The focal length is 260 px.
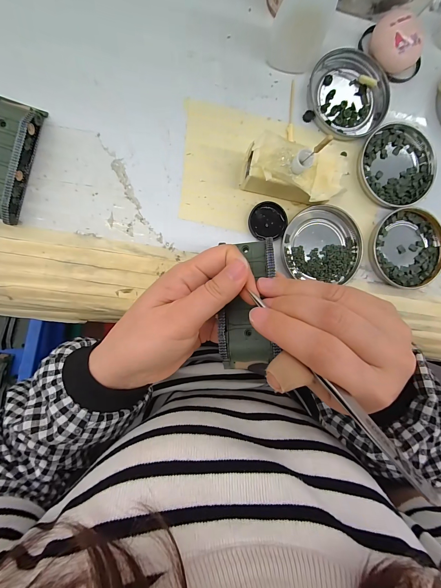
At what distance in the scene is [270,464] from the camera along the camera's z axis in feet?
0.574

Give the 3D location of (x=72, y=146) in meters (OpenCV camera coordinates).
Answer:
(-0.127, -0.127, 0.220)

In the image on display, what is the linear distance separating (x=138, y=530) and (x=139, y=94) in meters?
0.315

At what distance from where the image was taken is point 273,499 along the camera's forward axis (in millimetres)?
162

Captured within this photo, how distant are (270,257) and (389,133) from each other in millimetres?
197

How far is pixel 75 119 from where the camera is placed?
8.73 inches

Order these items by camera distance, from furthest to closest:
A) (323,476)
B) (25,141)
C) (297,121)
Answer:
(297,121), (25,141), (323,476)

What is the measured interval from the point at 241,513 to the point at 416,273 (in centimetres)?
26.3

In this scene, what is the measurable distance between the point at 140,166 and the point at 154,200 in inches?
1.25

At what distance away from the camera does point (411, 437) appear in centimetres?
17.3

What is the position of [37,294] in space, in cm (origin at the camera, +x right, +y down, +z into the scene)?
(-15.2, 0.0, 21.4)

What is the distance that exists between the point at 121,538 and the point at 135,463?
38mm

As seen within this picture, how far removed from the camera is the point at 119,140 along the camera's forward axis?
0.740ft

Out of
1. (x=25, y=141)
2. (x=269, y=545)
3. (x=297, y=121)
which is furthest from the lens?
(x=297, y=121)

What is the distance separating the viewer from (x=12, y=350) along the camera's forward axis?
14.79 inches

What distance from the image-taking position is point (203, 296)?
162 millimetres

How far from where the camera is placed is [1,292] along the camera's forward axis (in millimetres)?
212

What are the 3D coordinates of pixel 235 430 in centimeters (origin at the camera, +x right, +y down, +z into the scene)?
(1.1, 10.6, 19.9)

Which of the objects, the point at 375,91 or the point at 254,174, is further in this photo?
the point at 375,91

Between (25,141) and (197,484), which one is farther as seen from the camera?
(25,141)

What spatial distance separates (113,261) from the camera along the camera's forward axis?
0.225 meters

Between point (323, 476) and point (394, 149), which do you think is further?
point (394, 149)

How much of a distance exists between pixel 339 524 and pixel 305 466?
35 millimetres
